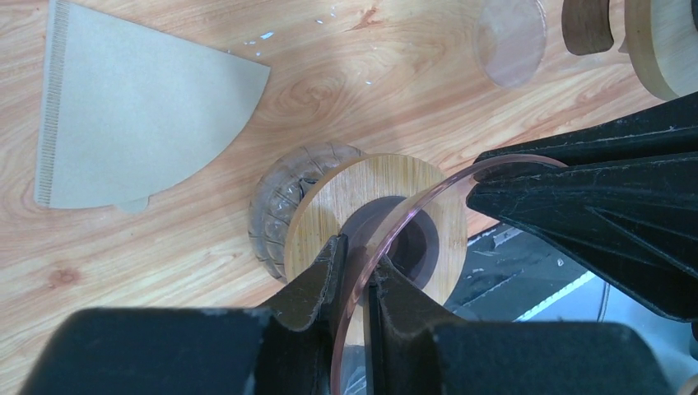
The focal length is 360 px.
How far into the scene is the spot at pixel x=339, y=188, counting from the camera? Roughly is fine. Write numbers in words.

Sixteen centimetres

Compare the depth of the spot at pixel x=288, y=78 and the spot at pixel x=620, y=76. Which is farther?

The spot at pixel x=620, y=76

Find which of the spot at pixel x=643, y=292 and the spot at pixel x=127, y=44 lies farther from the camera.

The spot at pixel x=127, y=44

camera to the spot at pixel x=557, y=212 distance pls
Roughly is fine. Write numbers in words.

Eleven centimetres

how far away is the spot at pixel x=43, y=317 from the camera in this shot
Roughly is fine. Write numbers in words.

Twenty-two centimetres

